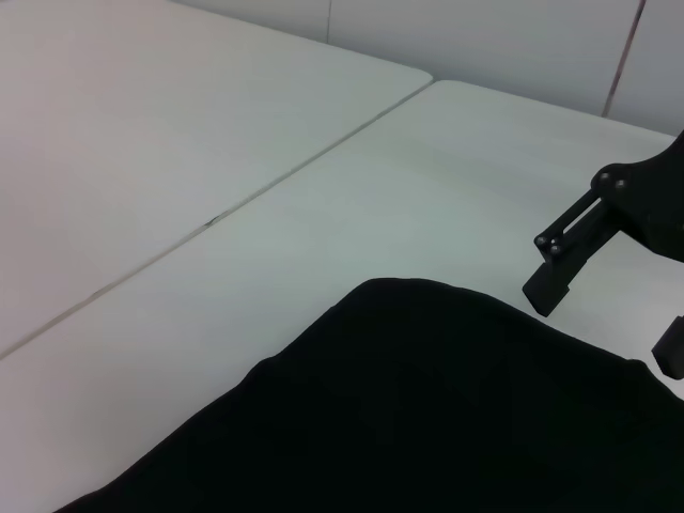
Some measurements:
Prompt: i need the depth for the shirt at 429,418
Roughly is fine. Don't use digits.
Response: thirteen inches

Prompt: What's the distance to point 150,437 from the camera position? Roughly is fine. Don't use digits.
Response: twelve inches

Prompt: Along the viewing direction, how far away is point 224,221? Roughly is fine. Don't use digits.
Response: nineteen inches

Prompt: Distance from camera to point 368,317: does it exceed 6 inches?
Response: yes

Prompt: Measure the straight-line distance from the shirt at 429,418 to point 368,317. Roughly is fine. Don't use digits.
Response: three inches

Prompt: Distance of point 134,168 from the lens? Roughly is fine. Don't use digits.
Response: twenty-one inches

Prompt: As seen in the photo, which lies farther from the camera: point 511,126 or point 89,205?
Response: point 511,126

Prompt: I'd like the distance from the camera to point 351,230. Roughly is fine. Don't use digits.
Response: nineteen inches

